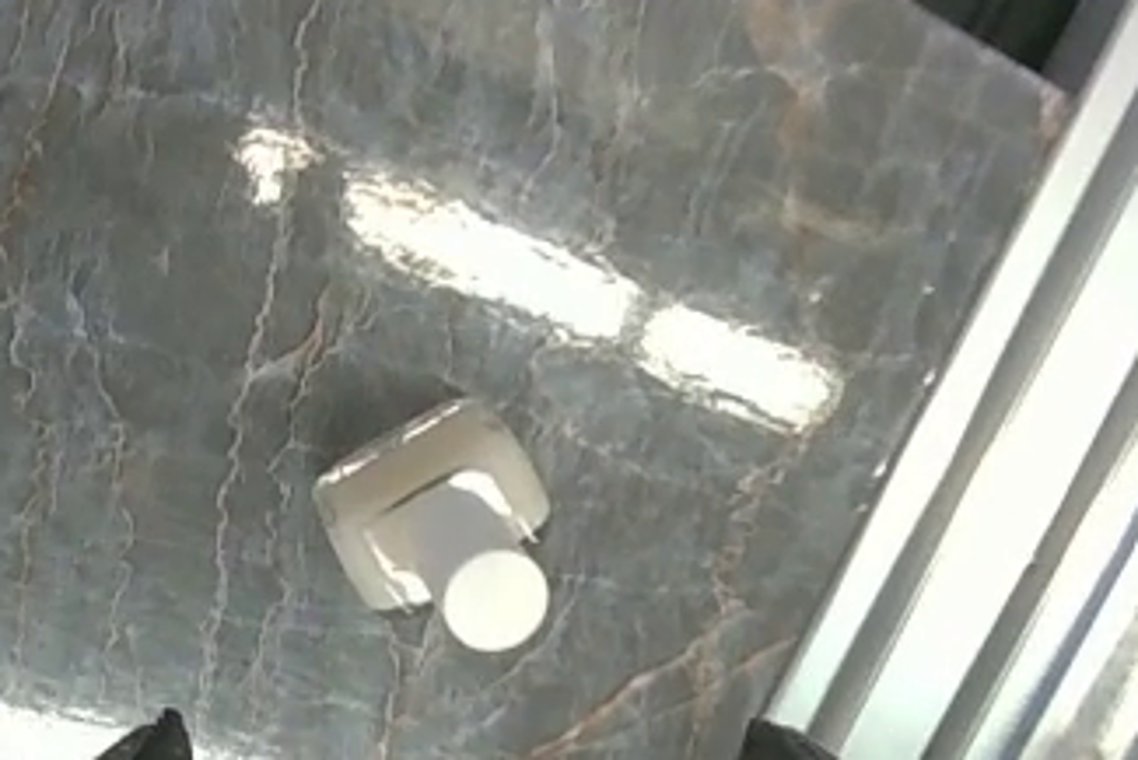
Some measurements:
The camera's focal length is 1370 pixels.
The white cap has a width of 1.6cm.
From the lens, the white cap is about 19.6cm away.
